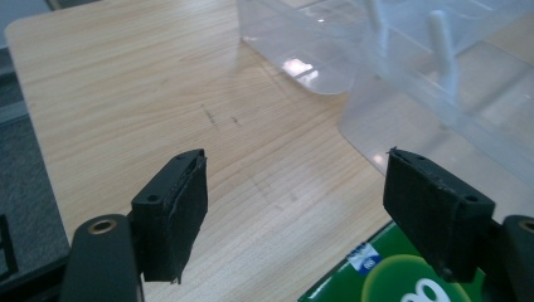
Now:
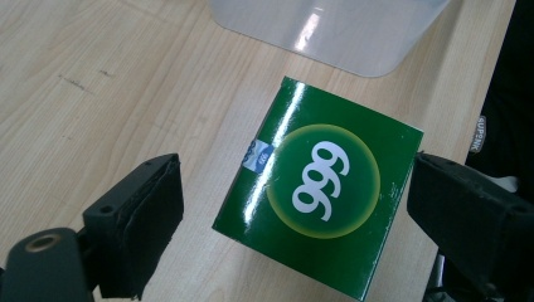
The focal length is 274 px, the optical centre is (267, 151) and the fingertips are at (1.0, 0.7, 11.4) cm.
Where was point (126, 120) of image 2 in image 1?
[231, 162]
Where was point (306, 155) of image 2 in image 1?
[410, 283]
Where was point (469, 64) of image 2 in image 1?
out of view
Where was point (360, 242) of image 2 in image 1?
out of view
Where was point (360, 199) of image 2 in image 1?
out of view
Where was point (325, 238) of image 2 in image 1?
out of view
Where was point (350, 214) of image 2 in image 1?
out of view
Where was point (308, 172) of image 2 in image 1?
[407, 300]
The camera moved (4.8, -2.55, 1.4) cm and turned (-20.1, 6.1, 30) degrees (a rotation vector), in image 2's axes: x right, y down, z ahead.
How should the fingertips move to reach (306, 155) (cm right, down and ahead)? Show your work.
In image 1: (410, 283)
Lens distortion: small
Corrected for the turn = (410, 283) rotated by (20.1, -6.1, -30) degrees = (387, 108)
Shift in x = 387 - 306 = 81 px
Pixels from centre = 387 - 267 = 120 px
Depth = (focal length · move right - pixels from centre · move ahead) / shift = (274 · 4.8 - 120 · 1.4) / 81 = (1315.2 - 168) / 81 = 1147.2 / 81 = 14.2 cm
Right of the camera = (x - centre x) · depth / focal length = (306 - 267) · 14.2 / 274 = 2.0 cm
Down from the camera = (y - centre y) · depth / focal length = (155 - 151) · 14.2 / 274 = 0.2 cm
Offset = (right, down, depth) - fingertips = (2.0, 0.2, 14.2) - (1.0, 0.7, 11.4) = (1.0, -0.5, 2.8) cm
Between the fingers? no
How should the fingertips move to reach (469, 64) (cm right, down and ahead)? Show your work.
In image 1: out of view, so can't triangulate
Depth ≈ 22.7 cm
Right of the camera ≈ 16.9 cm
Down from the camera ≈ -7.3 cm
Offset = (right, down, depth) - fingertips = (16.9, -7.3, 22.7) - (1.0, 0.7, 11.4) = (15.9, -8.0, 11.3) cm
Between the fingers? no
